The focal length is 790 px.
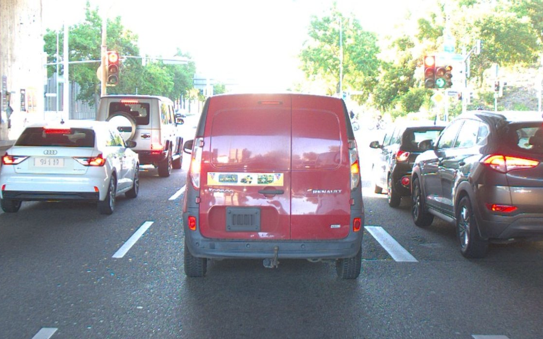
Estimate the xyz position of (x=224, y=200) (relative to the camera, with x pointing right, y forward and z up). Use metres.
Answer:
(-0.43, 7.29, -0.27)

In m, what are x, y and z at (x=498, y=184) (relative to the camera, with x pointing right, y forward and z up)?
(2.48, 8.62, -0.15)

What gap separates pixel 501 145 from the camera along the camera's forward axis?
8690 millimetres

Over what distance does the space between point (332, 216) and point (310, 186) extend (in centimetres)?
33

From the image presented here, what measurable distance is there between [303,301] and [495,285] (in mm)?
2003

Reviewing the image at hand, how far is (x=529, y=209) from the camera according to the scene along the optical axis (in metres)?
8.51

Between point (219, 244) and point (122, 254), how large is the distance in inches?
83.5

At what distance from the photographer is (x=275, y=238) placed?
7298mm

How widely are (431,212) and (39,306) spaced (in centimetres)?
662

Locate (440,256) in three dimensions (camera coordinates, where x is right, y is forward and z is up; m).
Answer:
(1.96, 9.22, -0.96)

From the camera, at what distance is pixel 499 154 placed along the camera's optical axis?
861 cm

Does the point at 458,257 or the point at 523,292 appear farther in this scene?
the point at 458,257

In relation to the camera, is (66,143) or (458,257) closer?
(458,257)

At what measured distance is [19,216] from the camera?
11992 millimetres

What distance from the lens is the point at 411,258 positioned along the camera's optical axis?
9.01m

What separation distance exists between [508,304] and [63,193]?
7.20 m

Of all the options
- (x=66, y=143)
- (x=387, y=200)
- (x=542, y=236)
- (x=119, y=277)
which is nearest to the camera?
(x=119, y=277)

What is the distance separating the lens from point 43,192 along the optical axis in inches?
468

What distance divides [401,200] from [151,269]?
688cm

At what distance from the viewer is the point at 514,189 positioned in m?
8.43

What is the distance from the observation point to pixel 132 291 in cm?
712

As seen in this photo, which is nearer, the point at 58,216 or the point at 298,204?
the point at 298,204

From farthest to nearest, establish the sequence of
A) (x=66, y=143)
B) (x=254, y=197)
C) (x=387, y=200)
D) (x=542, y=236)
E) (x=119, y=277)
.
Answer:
1. (x=387, y=200)
2. (x=66, y=143)
3. (x=542, y=236)
4. (x=119, y=277)
5. (x=254, y=197)
